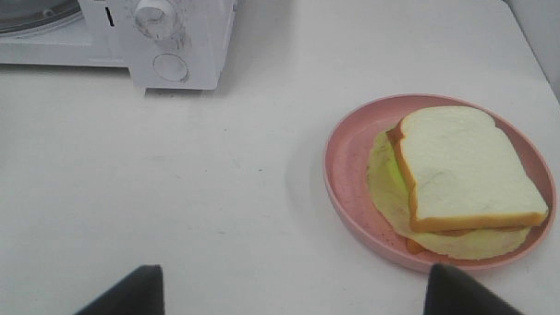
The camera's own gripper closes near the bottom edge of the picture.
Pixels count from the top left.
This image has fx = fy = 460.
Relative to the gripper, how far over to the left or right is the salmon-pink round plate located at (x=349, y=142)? right: 0.063m
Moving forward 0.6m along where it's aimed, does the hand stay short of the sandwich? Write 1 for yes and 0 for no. 0
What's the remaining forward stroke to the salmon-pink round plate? 0.352m
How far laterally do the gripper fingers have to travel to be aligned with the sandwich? right: 0.135m
